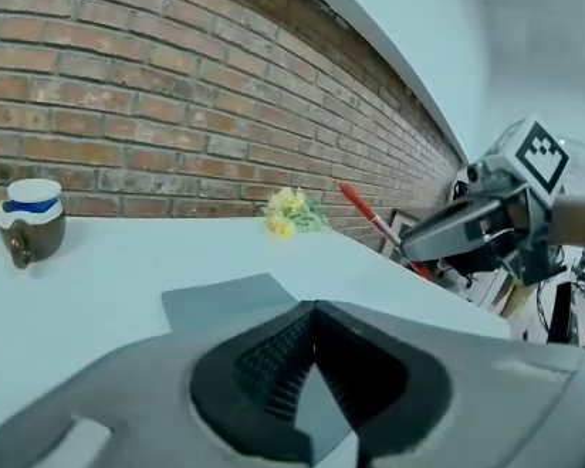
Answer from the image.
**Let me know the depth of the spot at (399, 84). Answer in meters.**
0.836 meters.

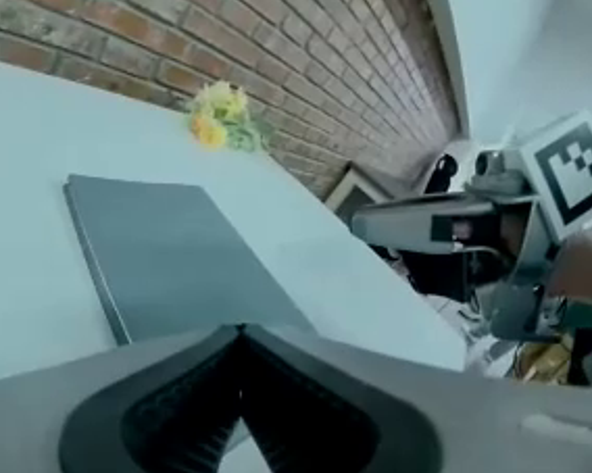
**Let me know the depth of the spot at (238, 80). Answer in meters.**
0.685 meters.

